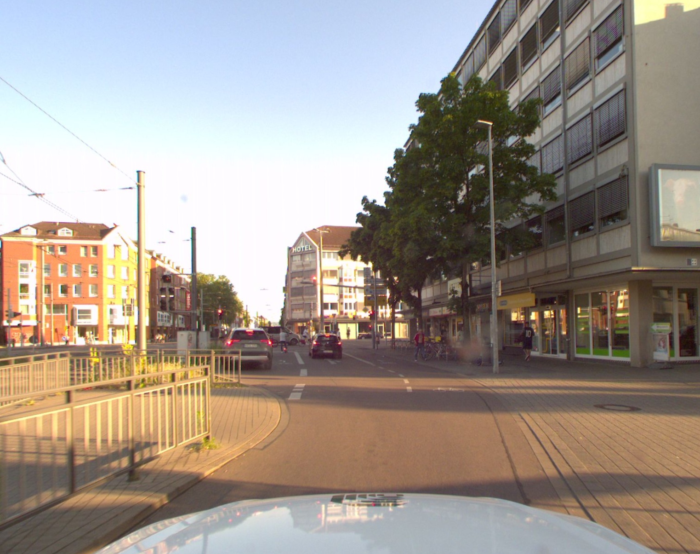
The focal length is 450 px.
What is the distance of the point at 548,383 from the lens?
11.5m

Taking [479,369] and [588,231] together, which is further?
[588,231]

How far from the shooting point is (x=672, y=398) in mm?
8982

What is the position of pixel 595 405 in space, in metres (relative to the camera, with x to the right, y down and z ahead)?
(4.77, 2.44, 8.26)

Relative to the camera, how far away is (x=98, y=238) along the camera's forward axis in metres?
75.2

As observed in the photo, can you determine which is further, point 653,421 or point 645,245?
point 645,245

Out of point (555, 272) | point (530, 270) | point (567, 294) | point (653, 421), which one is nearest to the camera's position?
point (653, 421)

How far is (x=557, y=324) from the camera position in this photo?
64.7 feet

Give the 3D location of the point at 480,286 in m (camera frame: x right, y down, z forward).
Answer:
(8.31, 0.65, 27.92)

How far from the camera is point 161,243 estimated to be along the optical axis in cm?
2183

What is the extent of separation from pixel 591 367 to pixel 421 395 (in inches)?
352

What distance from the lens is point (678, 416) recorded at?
713 centimetres

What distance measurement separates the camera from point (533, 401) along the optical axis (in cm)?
874

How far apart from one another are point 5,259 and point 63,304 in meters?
10.2

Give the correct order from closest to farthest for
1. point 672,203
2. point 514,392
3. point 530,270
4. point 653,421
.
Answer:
point 653,421 → point 514,392 → point 672,203 → point 530,270

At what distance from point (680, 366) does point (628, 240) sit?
15.2ft

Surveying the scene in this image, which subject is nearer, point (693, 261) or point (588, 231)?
point (693, 261)

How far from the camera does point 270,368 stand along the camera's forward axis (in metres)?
17.9

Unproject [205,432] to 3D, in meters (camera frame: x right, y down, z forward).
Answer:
(-1.76, 1.90, 5.36)

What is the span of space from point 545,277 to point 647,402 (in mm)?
12791

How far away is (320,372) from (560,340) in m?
15.2

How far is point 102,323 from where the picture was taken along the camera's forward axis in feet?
241

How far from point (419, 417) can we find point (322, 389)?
170 inches
